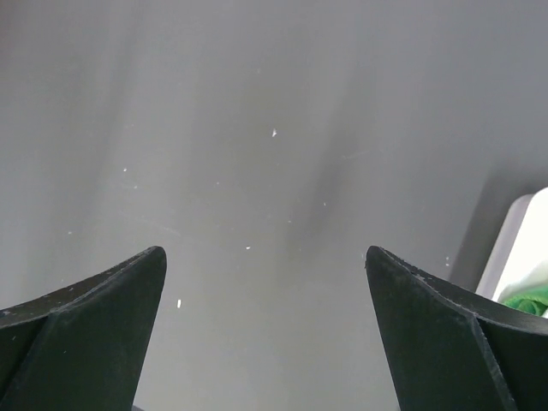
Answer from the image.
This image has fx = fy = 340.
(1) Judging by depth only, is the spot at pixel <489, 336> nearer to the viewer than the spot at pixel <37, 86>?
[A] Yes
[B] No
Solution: A
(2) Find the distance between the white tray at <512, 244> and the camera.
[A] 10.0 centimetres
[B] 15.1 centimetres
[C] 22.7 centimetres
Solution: C
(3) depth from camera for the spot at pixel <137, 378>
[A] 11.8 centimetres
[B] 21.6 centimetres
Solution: A
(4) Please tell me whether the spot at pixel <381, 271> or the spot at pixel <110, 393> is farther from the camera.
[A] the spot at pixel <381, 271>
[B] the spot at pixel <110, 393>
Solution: A
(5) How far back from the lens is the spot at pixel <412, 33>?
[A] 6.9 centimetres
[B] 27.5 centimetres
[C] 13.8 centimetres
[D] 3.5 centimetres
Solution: B
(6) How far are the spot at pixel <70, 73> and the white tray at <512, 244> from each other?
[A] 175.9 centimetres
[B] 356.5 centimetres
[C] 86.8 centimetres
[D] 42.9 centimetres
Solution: D
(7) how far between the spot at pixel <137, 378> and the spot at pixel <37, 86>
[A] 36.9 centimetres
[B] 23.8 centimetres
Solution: A
